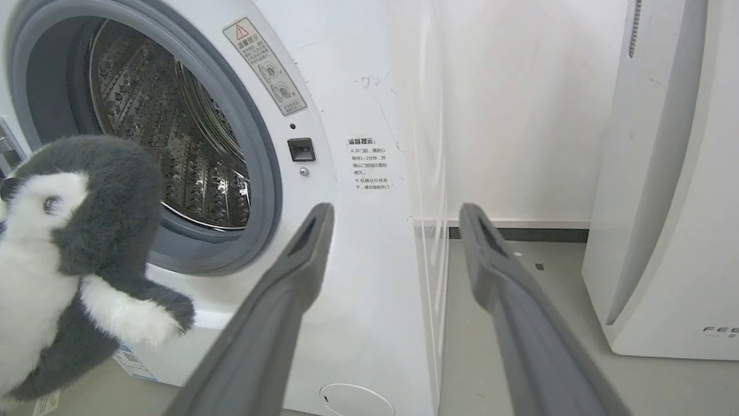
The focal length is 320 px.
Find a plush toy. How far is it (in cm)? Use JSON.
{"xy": [60, 249], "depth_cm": 21.3}
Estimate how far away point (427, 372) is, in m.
0.39
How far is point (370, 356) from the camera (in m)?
0.40
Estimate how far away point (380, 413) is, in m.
0.47
